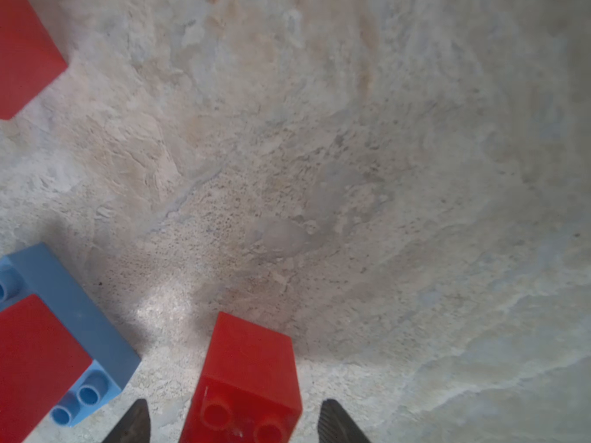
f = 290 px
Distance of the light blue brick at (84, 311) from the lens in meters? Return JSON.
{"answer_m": 0.100}

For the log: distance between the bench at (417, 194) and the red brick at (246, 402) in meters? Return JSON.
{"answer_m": 0.087}

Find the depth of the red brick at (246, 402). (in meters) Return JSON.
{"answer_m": 0.080}

